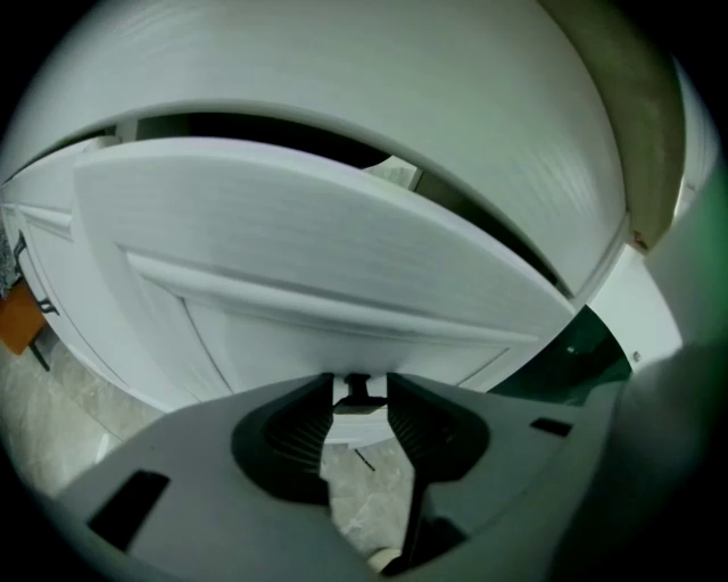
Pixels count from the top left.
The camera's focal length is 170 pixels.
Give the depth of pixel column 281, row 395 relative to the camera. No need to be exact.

roughly 6 centimetres

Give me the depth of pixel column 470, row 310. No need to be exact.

roughly 7 centimetres

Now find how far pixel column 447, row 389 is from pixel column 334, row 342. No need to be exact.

roughly 6 centimetres

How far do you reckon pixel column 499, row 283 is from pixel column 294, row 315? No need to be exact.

roughly 9 centimetres

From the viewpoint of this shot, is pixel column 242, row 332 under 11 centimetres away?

yes

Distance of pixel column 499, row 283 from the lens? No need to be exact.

roughly 7 centimetres

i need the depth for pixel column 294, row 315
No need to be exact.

roughly 6 centimetres

